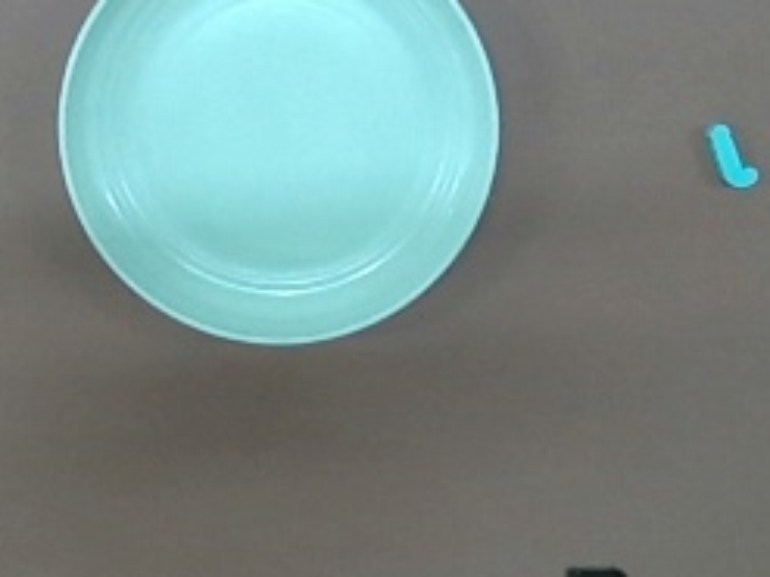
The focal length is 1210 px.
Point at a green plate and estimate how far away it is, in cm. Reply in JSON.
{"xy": [282, 101], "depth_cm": 56.3}
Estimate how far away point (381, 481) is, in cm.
59.7
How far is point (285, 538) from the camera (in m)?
0.602
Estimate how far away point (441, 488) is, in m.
0.597
